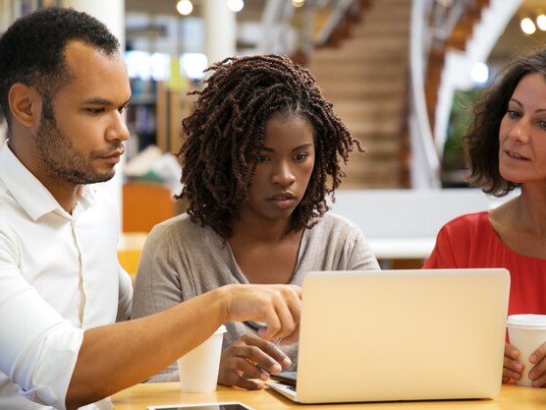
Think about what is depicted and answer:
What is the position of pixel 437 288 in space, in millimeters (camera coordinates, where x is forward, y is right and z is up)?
(1479, 273, -139)

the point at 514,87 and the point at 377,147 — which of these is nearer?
the point at 514,87

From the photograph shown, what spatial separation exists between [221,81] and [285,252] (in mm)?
429

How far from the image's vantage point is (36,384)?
139 cm

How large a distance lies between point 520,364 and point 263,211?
2.09ft

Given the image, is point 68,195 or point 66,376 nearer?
point 66,376

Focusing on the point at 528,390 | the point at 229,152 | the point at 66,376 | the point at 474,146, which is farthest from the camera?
the point at 474,146

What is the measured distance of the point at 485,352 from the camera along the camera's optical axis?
5.06ft

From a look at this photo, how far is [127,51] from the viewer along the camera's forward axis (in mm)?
12502

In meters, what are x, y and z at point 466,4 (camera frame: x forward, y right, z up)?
(10.41, 2.27, 2.34)

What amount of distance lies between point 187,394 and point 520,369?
0.65m

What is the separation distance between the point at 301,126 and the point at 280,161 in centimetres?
10

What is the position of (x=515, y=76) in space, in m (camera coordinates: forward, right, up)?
(2.34, 0.63, 0.34)

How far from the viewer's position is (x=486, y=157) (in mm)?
2453

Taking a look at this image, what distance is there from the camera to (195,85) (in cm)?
1135

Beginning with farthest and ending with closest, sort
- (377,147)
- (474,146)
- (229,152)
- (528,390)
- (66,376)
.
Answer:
(377,147)
(474,146)
(229,152)
(528,390)
(66,376)

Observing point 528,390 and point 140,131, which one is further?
point 140,131

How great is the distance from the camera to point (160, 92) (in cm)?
1027

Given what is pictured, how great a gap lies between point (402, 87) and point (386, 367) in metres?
8.76

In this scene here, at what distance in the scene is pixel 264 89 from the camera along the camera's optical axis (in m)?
2.04

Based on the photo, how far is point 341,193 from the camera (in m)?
5.94

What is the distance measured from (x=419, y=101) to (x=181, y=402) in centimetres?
798

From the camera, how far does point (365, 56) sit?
10625 mm
